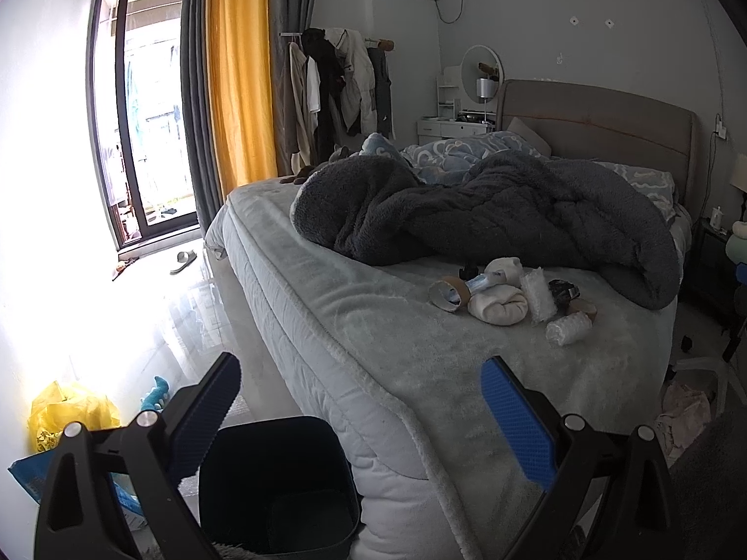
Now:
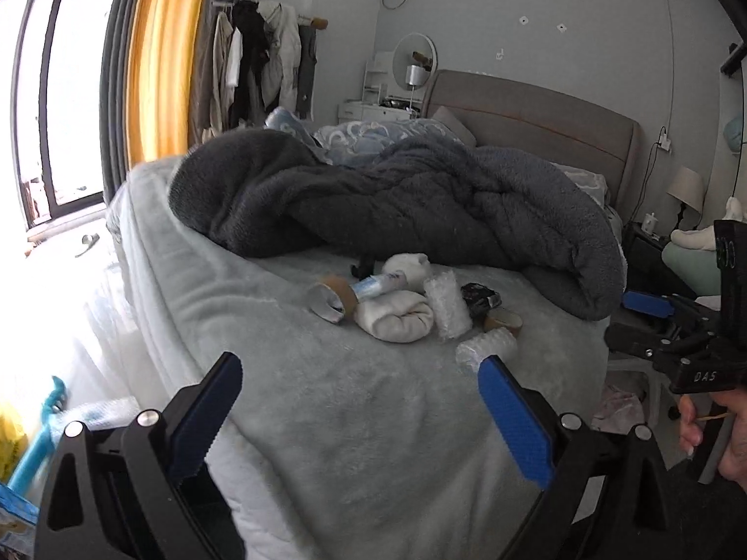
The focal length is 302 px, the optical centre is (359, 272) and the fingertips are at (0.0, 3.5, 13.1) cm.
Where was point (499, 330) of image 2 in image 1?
[578, 313]
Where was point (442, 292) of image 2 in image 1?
[534, 284]
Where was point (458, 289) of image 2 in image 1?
[545, 283]
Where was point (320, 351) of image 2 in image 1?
[444, 332]
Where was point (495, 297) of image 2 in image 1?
[574, 290]
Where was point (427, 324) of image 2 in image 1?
[523, 310]
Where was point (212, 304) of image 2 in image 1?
[349, 302]
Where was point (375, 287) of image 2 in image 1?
[484, 282]
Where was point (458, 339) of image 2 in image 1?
[547, 321]
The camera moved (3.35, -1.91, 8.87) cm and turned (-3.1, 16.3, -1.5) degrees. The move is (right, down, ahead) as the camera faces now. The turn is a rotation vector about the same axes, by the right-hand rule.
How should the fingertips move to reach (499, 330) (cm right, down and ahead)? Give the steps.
In image 1: (578, 313)
Lens distortion: too large to triangulate
Depth ~ 27.5 cm
Right of the camera ~ 14.0 cm
Down from the camera ~ 5.8 cm
Offset = (right, down, depth) - fingertips = (14.0, 5.8, 27.5) - (0.0, 3.5, 13.1) = (14.0, 2.3, 14.4) cm
Between the fingers? no
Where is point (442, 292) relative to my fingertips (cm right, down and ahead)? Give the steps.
In image 1: (534, 284)
Lens distortion: too large to triangulate
Depth ~ 29.0 cm
Right of the camera ~ 8.3 cm
Down from the camera ~ 2.0 cm
Offset = (right, down, depth) - fingertips = (8.3, 2.0, 29.0) - (0.0, 3.5, 13.1) = (8.3, -1.5, 15.9) cm
Between the fingers? no
